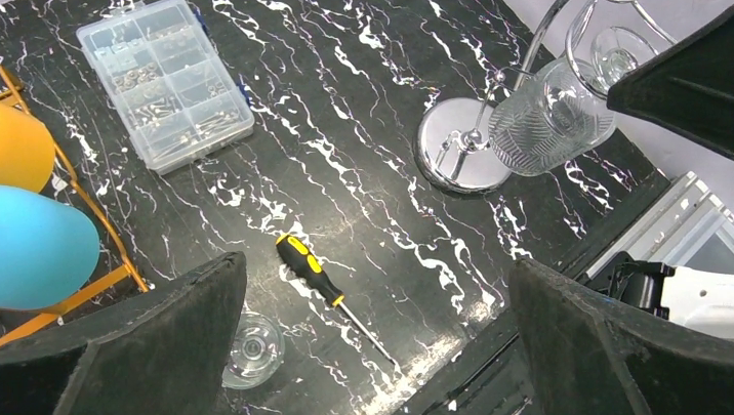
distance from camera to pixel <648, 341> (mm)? ~75 mm
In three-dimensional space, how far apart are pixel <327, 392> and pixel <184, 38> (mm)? ~465 mm
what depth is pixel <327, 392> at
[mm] ~503 mm
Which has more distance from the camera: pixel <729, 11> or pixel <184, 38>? pixel <184, 38>
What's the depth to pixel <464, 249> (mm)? ~578 mm
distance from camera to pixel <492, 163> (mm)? ~602 mm
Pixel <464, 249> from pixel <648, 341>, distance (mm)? ~510 mm
